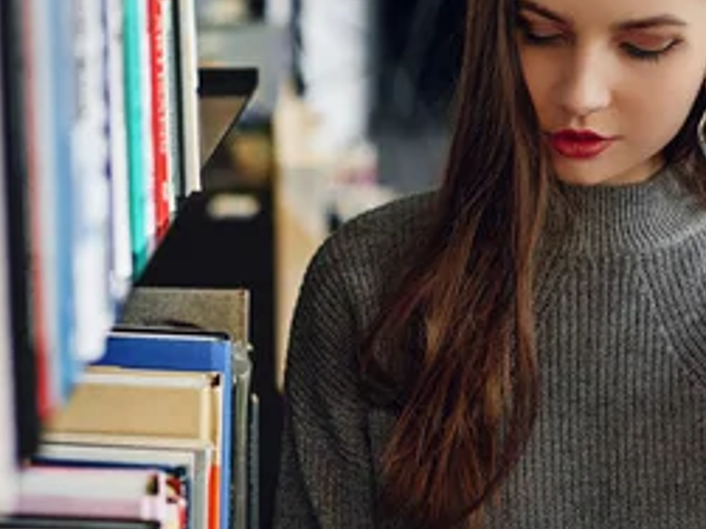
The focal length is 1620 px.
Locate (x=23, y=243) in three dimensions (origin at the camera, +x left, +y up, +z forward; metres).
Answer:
(0.09, 0.01, 0.44)

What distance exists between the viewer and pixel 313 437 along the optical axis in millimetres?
1117

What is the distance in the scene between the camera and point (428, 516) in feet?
3.55

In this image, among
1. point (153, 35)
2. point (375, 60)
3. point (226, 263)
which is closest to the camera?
point (153, 35)

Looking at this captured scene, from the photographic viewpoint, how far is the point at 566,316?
3.73 feet

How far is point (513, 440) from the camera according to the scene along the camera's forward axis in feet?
3.61

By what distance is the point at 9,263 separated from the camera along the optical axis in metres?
0.44

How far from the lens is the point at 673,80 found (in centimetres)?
104

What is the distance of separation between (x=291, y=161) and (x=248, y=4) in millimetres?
252

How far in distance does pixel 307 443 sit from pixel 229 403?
0.71ft

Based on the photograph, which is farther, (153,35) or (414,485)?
(414,485)

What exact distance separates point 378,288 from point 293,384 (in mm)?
90

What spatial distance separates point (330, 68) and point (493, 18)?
3777 millimetres

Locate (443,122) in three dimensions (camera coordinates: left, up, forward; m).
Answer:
(-0.27, 0.42, 4.87)

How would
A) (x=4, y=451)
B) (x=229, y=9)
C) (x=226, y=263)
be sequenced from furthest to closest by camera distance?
(x=229, y=9) > (x=226, y=263) > (x=4, y=451)

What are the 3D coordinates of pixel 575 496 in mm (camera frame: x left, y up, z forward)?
(-153, -160, 1115)

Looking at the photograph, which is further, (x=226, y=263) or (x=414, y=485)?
(x=226, y=263)

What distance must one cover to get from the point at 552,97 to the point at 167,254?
640 millimetres

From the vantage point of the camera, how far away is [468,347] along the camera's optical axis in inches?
43.2

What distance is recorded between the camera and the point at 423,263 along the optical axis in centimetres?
112

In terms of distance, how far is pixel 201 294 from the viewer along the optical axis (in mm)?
1069

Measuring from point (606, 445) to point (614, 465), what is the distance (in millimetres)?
15
